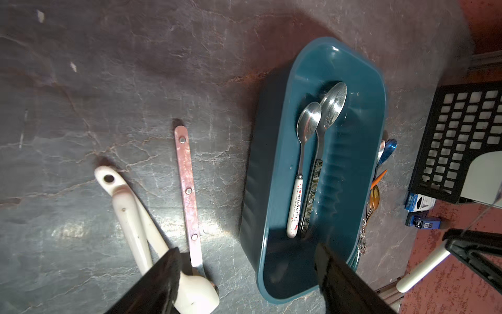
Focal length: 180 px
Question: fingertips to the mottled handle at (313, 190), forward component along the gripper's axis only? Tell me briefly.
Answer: 14.5 cm more.

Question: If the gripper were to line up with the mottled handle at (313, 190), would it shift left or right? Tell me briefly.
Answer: The mottled handle at (313, 190)? right.

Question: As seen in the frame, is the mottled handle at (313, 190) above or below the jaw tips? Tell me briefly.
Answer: In the frame, the mottled handle at (313, 190) is above the jaw tips.

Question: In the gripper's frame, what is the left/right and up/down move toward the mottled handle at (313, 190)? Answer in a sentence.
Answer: Shift 9.3 cm right and 6.9 cm down.

